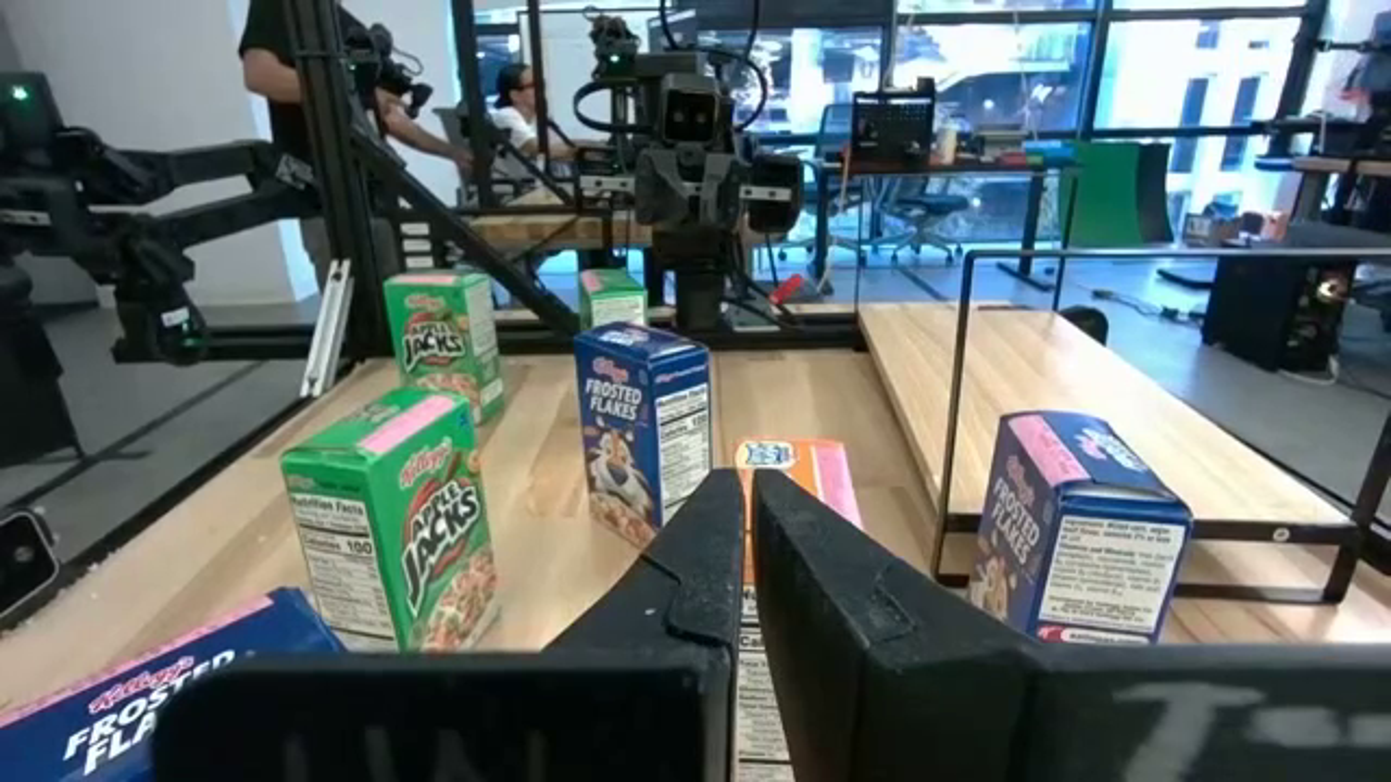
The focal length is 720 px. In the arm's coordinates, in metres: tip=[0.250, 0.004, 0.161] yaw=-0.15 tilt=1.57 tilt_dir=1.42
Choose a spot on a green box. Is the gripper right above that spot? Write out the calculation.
Green box: pixel (383, 485)
Spot straight below the gripper: below the picture
Gap right in the picture ≈ -0.129 m
Gap up in the picture ≈ 0.141 m
Picture right, in the arm's axes = (cos(yaw), sin(yaw)) = (cos(-0.15), sin(-0.15)) = (0.989, -0.149)
Picture up, in the arm's axes = (-sin(yaw), cos(yaw)) = (0.149, 0.989)
Move = gap right * picture right + gap up * picture up = -0.129 * (0.989, -0.149) + 0.141 * (0.149, 0.989) = (-0.107, 0.159) m
Goal = tip + move = (0.250, 0.004) + (-0.107, 0.159) = (0.143, 0.163) m
Distance to move = sqrt((-0.107)^2 + 0.159^2) = 0.192 m
Lined up (within 0.02 m)? 0.192 >= 0.02, so no
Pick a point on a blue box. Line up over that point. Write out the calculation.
Blue box: pixel (644, 368)
Spot straight below the gripper: below the picture
Gap right in the picture ≈ -0.037 m
Gap up in the picture ≈ 0.242 m
Picture right, in the arm's axes = (cos(yaw), sin(yaw)) = (cos(-0.15), sin(-0.15)) = (0.989, -0.149)
Picture up, in the arm's axes = (-sin(yaw), cos(yaw)) = (0.149, 0.989)
Move = gap right * picture right + gap up * picture up = -0.037 * (0.989, -0.149) + 0.242 * (0.149, 0.989) = (-0.001, 0.245) m
Goal = tip + move = (0.250, 0.004) + (-0.001, 0.245) = (0.249, 0.249) m
Distance to move = sqrt((-0.001)^2 + 0.245^2) = 0.245 m
Already lined up (within 0.02 m)? 0.245 >= 0.02, so no
